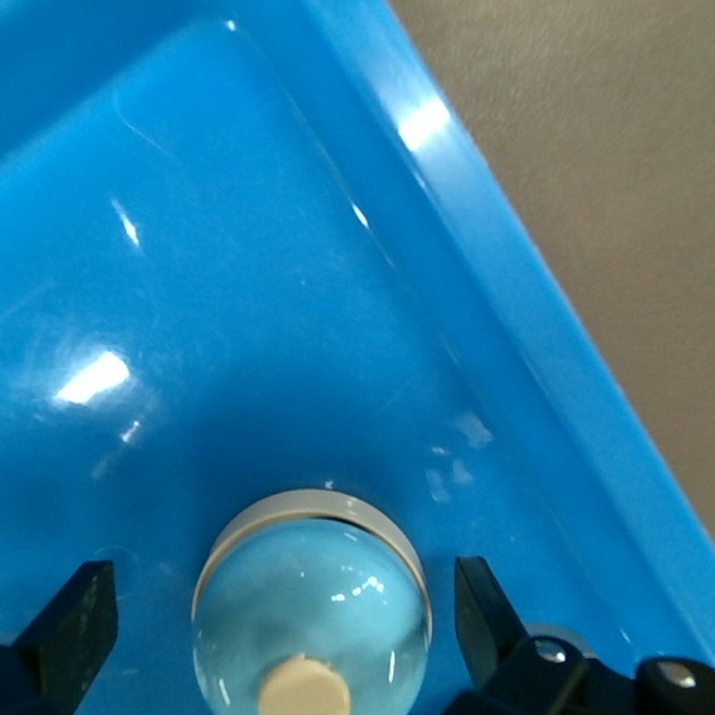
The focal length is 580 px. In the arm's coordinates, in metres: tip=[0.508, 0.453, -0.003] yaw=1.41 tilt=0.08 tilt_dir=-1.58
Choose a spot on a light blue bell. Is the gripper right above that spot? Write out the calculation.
Light blue bell: pixel (315, 611)
Going straight down, the gripper lands at: (285, 569)
Error right in the picture ≈ 0.012 m
Error up in the picture ≈ 0.010 m (measured in the arm's xy plane; from this camera angle, the point appears below the landing spot)
Picture right, in the arm's axes = (cos(yaw), sin(yaw)) = (cos(1.41), sin(1.41)) = (0.160, 0.987)
Picture up, in the arm's axes = (-sin(yaw), cos(yaw)) = (-0.987, 0.160)
Move = error right * picture right + error up * picture up = 0.012 * (0.160, 0.987) + 0.010 * (-0.987, 0.160) = (-0.008, 0.013) m
New position = tip + move = (0.508, 0.453) + (-0.008, 0.013) = (0.500, 0.466) m
Length of the move = sqrt((-0.008)^2 + 0.013^2) = 0.015 m
Lined up (within 0.02 m)? 0.015 < 0.02, so yes
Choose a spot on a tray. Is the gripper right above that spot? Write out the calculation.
Tray: pixel (514, 300)
Going straight down, the gripper lands at: (285, 569)
Error right in the picture ≈ 0.054 m
Error up in the picture ≈ 0.077 m
Picture right, in the arm's axes = (cos(yaw), sin(yaw)) = (cos(1.41), sin(1.41)) = (0.160, 0.987)
Picture up, in the arm's axes = (-sin(yaw), cos(yaw)) = (-0.987, 0.160)
Move = error right * picture right + error up * picture up = 0.054 * (0.160, 0.987) + 0.077 * (-0.987, 0.160) = (-0.067, 0.066) m
New position = tip + move = (0.508, 0.453) + (-0.067, 0.066) = (0.441, 0.519) m
Length of the move = sqrt((-0.067)^2 + 0.066^2) = 0.094 m
Lined up (within 0.02 m)? 0.094 >= 0.02, so no
